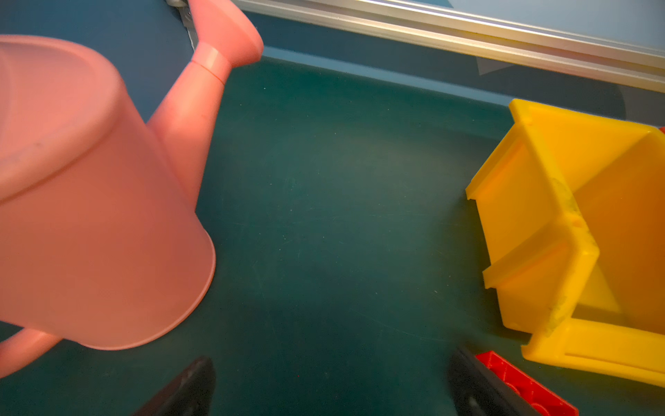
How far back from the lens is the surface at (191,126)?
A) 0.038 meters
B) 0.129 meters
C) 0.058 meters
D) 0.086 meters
B)
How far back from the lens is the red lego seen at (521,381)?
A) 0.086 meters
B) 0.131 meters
B)
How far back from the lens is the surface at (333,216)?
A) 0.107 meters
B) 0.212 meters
B)
